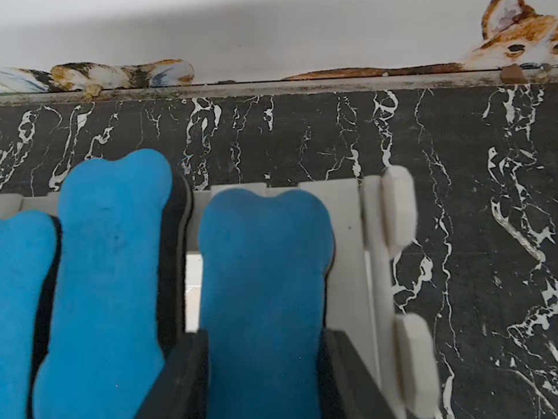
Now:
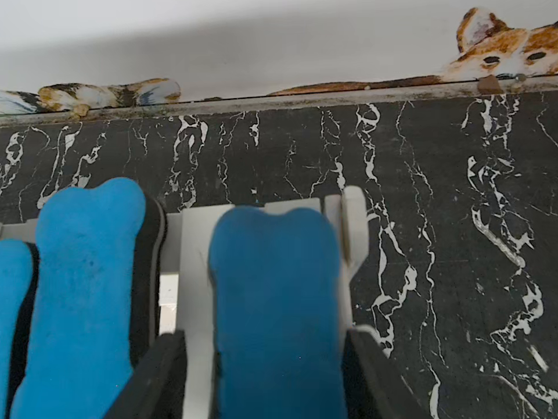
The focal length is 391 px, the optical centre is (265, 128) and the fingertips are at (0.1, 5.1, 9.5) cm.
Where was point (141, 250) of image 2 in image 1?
[168, 225]
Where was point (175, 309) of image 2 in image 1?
[199, 293]
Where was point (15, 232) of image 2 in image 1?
[37, 204]
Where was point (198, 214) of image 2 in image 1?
[203, 194]
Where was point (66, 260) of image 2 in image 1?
[90, 234]
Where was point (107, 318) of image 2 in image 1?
[133, 296]
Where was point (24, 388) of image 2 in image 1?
[47, 366]
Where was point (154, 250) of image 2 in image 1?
[181, 226]
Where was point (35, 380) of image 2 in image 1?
[58, 358]
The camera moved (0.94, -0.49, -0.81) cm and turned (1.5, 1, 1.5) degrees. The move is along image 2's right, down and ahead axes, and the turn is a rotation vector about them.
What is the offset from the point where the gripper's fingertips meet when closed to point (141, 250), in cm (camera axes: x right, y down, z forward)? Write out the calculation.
Match in image 1: (168, 225)
Lens distortion: small
Corrected for the turn = (168, 225) rotated by (-1.5, -1, -1.5) degrees = (163, 239)
Shift in x = 163 − 141 = 22 px
Pixels from centre = 163 − 265 = -102 px
Depth = (focal length × move right − pixels from centre × move ahead) / shift = (391 × 0.94 − (-102) × (-0.81)) / 22 = (367.54 − 82.62) / 22 = 284.92 / 22 = 13.0 cm
Right of the camera ≈ -4.1 cm
Down from the camera ≈ 3.8 cm
From the fingertips = (right, down, depth) − fingertips = (-4.1, 3.8, 13.0) − (0.1, 5.1, 9.5) = (-4.2, -1.3, 3.5) cm
Would closing now pinch that exact spot? no
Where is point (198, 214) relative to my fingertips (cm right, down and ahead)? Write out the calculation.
Match in image 1: (203, 194)
Lens distortion: small
Corrected for the turn = (203, 194) rotated by (-1.5, -1, -1.5) degrees = (198, 206)
Shift in y = 206 − 214 = -8 px, too small to triangulate
Depth by eye ≈ 14.9 cm
Right of the camera ≈ -2.6 cm
Down from the camera ≈ 3.0 cm
From the fingertips = (right, down, depth) − fingertips = (-2.6, 3.0, 14.9) − (0.1, 5.1, 9.5) = (-2.7, -2.1, 5.4) cm
Would closing now pinch that exact spot? no
